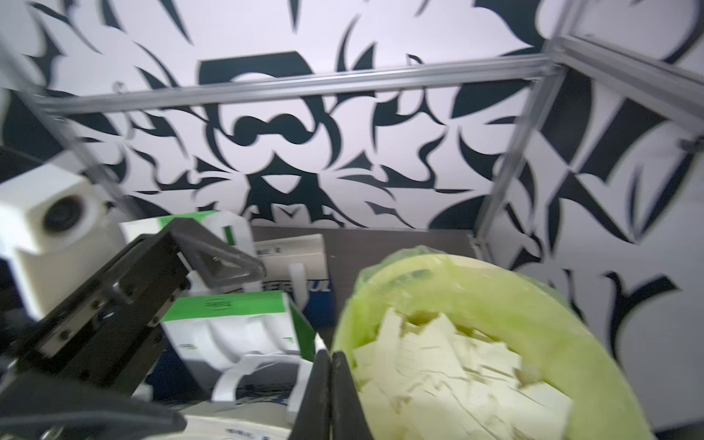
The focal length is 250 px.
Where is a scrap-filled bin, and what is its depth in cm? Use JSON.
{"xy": [424, 285], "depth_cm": 30.4}
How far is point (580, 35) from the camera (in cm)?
40.7
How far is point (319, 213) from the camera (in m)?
0.792
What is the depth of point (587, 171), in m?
0.417
